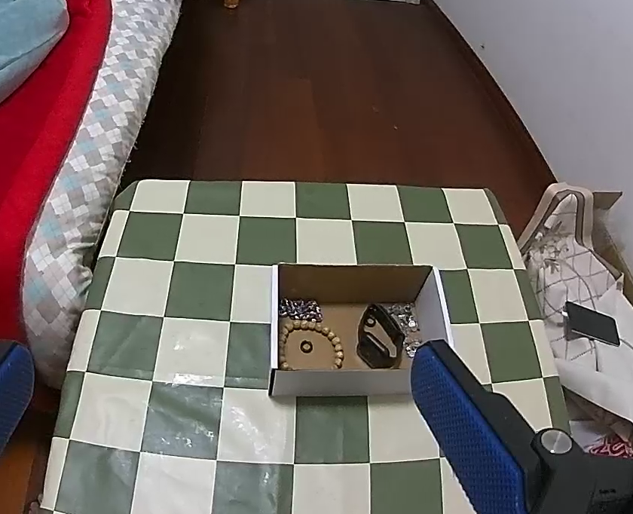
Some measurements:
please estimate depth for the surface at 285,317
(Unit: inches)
20.2 inches
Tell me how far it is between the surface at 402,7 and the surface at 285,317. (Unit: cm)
223.8 centimetres
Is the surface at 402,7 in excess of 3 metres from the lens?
No
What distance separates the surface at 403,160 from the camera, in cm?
139.9 centimetres
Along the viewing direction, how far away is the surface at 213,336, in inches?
19.3 inches
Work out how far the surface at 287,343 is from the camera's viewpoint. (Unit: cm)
49.6 centimetres
